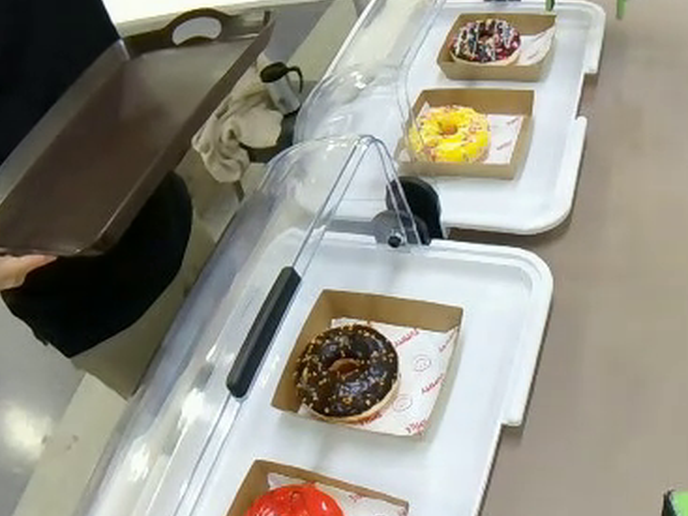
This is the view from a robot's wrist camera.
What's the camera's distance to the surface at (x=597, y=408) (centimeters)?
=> 52.5 cm.
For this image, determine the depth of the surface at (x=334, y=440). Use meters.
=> 0.564 m.
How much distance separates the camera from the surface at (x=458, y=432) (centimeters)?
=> 53.8 cm.
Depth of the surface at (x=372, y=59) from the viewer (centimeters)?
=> 61.1 cm.
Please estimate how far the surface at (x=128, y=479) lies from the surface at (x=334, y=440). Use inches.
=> 8.2 in.
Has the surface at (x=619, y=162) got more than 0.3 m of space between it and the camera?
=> Yes.
